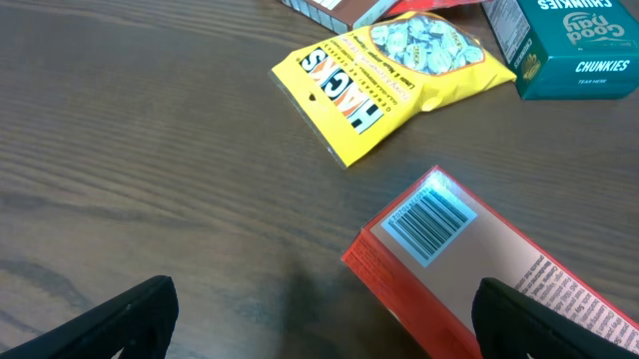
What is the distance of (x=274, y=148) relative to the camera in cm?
23.6

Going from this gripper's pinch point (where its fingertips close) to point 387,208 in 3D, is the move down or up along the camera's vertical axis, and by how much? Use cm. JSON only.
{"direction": "up", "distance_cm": 1.9}

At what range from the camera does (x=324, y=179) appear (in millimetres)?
221

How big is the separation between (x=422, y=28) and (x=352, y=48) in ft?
0.21

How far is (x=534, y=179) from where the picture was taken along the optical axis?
21.9 cm

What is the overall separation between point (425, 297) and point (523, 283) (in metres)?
0.04

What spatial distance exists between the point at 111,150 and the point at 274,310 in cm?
17.1

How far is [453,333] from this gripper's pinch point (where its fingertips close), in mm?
78

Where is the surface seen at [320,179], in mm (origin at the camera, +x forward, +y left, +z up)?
(222, 1, 1)

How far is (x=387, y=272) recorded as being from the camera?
0.15 m

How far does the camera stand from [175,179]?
223 mm

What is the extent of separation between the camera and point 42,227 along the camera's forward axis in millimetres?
206

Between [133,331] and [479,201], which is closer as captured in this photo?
[133,331]

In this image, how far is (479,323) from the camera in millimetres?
91

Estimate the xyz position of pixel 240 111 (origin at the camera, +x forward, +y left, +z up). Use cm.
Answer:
(25.6, 6.5, 5.4)

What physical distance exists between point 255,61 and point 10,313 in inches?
9.37

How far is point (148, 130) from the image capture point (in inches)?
9.74

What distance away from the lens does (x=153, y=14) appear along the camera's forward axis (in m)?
0.33

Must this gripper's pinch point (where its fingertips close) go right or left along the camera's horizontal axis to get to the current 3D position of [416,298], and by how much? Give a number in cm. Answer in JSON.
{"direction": "right", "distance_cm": 4.4}

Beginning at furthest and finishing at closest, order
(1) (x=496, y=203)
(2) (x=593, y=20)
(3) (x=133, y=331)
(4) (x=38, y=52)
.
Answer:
(4) (x=38, y=52) > (2) (x=593, y=20) > (1) (x=496, y=203) > (3) (x=133, y=331)

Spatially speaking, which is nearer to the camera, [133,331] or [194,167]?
[133,331]

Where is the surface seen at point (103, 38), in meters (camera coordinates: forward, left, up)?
(0.307, 0.210, 0.136)

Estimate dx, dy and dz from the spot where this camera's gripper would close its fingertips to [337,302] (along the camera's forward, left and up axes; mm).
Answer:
(85, -10, -35)

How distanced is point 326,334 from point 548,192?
17.0cm

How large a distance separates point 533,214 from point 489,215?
6.9 centimetres

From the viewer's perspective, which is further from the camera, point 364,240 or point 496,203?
point 496,203

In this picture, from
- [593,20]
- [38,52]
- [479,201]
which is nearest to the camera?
[479,201]
